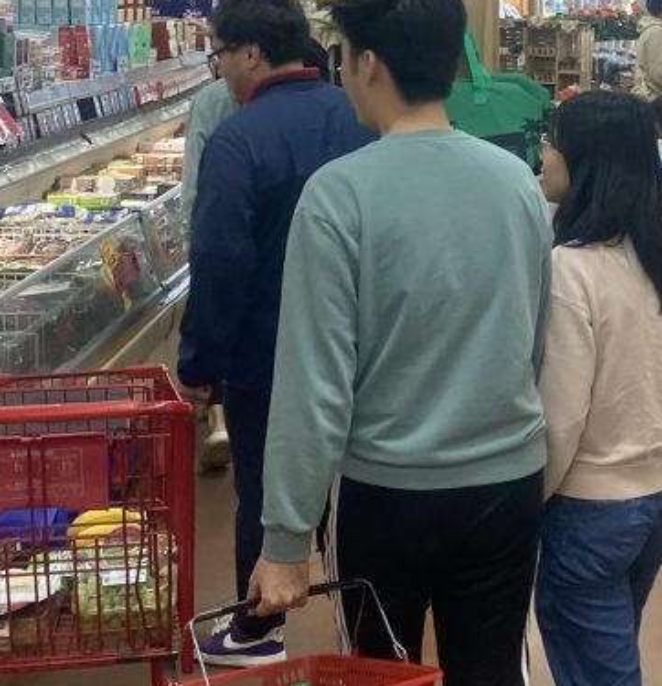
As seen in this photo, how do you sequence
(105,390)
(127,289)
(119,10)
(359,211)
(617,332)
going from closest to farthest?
(359,211), (617,332), (105,390), (127,289), (119,10)

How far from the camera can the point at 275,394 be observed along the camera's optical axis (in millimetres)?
2108

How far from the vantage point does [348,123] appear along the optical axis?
10.5 ft

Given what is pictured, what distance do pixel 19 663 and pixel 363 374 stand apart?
85 centimetres

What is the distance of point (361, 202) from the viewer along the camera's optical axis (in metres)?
2.04

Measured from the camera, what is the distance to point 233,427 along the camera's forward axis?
3376 mm

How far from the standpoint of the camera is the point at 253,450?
3.35 meters

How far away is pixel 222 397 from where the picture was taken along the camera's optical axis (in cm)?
347

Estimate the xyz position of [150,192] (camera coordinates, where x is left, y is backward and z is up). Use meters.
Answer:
(0.80, -6.17, 0.67)

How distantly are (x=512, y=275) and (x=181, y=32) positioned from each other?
6866 mm

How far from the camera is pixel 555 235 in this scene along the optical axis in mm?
2512

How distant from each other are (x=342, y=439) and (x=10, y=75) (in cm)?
378

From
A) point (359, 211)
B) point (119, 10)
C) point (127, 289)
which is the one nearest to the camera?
point (359, 211)

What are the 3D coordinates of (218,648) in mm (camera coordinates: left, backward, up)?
(302, -3793, -818)

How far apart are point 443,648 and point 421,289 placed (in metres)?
0.66

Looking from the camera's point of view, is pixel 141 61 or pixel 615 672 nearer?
pixel 615 672

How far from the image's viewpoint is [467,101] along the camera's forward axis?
13.5ft

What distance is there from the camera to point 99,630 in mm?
2520

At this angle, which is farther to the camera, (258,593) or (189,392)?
(189,392)

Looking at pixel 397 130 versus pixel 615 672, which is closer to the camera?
pixel 397 130

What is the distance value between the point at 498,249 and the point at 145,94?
5789 mm

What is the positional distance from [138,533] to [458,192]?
0.89 meters

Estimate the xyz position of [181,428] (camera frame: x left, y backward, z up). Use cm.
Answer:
(26, -246, -15)
